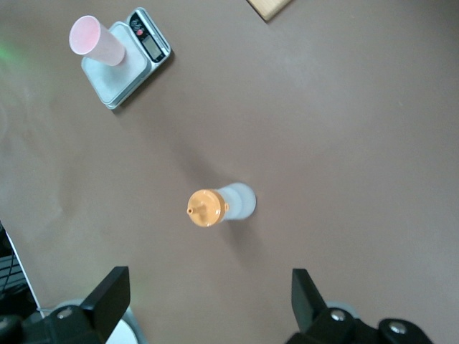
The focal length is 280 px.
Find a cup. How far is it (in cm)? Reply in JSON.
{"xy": [91, 41], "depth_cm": 53.1}
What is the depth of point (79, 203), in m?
0.692
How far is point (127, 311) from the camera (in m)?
0.636
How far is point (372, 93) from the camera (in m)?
0.469
